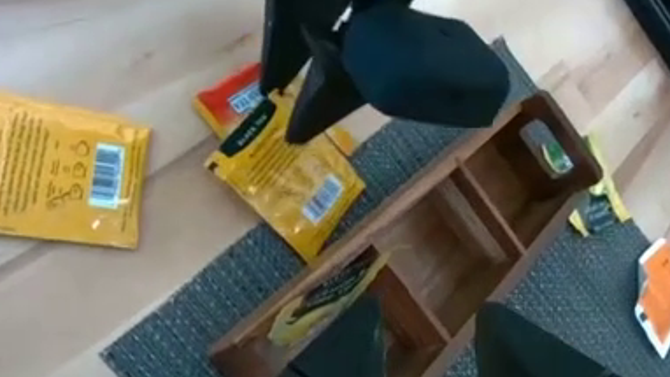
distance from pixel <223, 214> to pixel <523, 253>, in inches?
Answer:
I get 6.6 in.
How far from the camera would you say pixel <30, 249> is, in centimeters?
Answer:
That's 25.4 cm.
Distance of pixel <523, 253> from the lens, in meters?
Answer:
I'd estimate 0.316 m.
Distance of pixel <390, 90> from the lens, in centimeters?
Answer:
Pixel <390, 90> sits about 19.7 cm away.
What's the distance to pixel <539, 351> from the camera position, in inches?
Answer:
It's roughly 3.1 in from the lens.
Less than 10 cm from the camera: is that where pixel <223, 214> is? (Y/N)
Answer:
N
